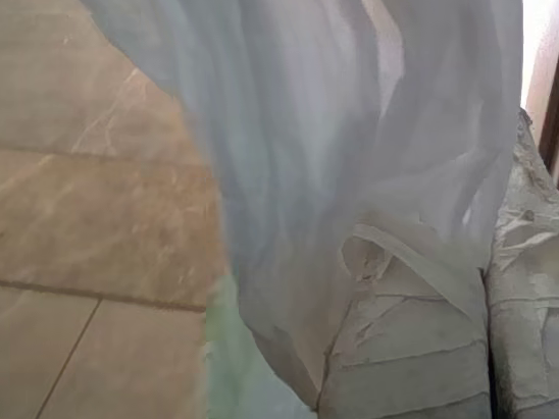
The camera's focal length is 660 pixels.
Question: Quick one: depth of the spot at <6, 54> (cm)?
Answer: 132.2

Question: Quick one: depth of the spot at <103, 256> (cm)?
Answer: 97.1

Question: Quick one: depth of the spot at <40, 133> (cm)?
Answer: 116.0

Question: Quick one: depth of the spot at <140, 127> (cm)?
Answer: 114.4

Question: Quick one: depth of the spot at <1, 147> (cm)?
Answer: 114.5

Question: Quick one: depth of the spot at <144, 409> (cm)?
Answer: 81.5

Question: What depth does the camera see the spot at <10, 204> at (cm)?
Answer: 105.8

